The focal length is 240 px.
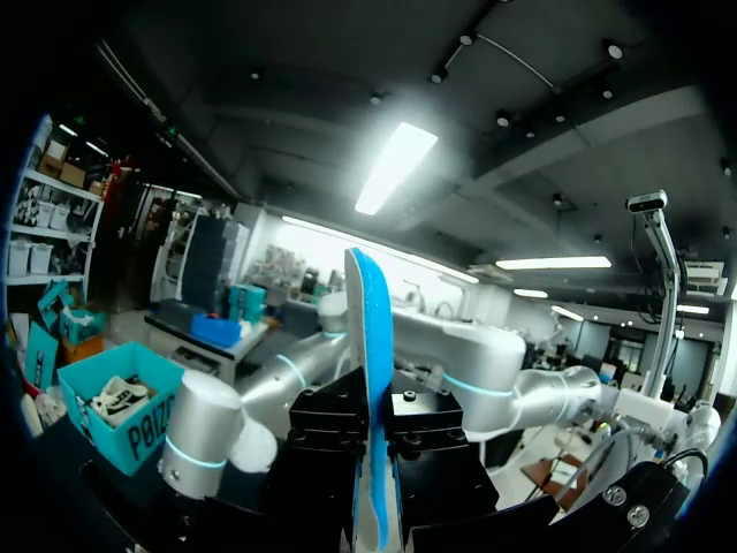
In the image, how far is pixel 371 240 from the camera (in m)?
5.223

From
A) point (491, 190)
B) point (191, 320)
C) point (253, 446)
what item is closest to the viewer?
point (253, 446)

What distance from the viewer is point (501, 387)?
31.2 cm

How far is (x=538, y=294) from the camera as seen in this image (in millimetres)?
5269

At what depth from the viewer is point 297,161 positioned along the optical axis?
3.710 m

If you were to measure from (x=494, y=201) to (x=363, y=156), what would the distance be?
74.54 inches

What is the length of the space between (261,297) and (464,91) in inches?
106.60

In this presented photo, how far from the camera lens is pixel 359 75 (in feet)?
5.624

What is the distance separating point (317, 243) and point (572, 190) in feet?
16.004

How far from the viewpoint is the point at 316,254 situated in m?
5.201

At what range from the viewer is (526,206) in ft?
8.990

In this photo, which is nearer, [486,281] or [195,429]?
[195,429]

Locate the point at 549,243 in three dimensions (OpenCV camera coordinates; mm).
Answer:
(3017, -676, 3385)

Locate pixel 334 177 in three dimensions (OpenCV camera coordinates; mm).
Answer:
(-709, -1832, 3947)

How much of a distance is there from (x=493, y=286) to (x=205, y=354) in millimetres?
5959

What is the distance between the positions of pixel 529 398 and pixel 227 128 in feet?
15.919

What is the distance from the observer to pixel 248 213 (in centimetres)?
495.9

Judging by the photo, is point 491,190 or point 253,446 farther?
point 491,190

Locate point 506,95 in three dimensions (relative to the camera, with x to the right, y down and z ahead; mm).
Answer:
(1121, -1606, 1386)

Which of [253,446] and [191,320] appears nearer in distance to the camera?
[253,446]

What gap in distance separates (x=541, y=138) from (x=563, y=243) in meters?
2.281

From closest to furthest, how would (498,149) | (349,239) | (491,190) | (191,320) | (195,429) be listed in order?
(195,429)
(191,320)
(498,149)
(491,190)
(349,239)

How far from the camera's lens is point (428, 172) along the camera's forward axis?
2972 millimetres
